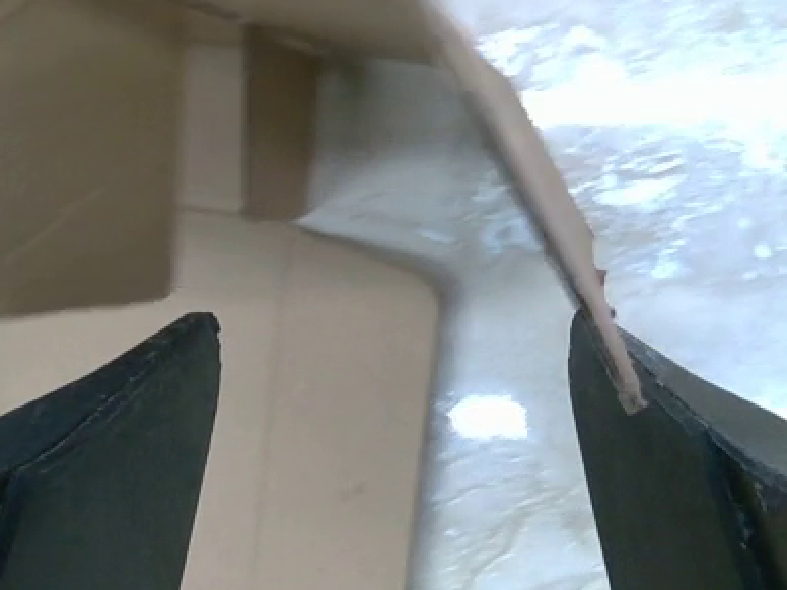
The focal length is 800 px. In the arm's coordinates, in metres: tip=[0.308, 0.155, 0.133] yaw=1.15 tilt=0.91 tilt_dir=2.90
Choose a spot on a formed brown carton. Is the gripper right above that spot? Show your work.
Formed brown carton: pixel (13, 104)
Going straight down, the gripper lands at: (474, 290)
Gap right in the image ≈ -0.049 m
Gap up in the image ≈ 0.037 m
Image right, in the arm's axes = (cos(yaw), sin(yaw)) = (cos(1.15), sin(1.15)) = (0.408, 0.913)
Image up, in the arm's axes = (-sin(yaw), cos(yaw)) = (-0.913, 0.408)
Move = gap right · image right + gap up · image up = -0.049 · (0.408, 0.913) + 0.037 · (-0.913, 0.408) = (-0.054, -0.030) m
Target = tip + move = (0.308, 0.155) + (-0.054, -0.030) = (0.254, 0.125) m
Distance to move = √((-0.054)² + (-0.030)²) = 0.062 m
Lined up (within 0.02 m)? 0.062 ≥ 0.02, so no
